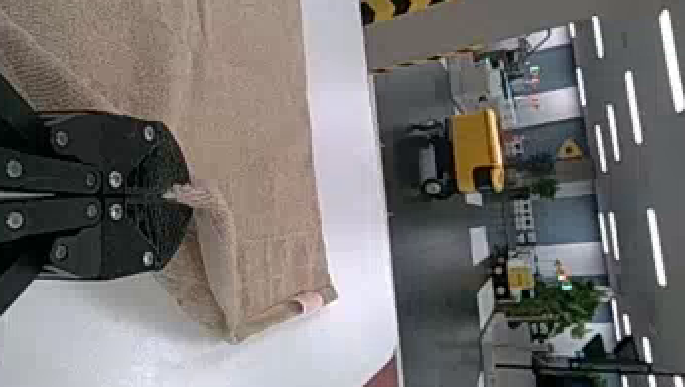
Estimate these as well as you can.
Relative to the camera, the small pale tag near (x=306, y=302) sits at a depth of 15.7 inches.
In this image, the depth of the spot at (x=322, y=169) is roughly 19.2 inches.
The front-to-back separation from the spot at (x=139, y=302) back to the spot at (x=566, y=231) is 532.4 inches.
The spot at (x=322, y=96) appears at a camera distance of 20.2 inches.
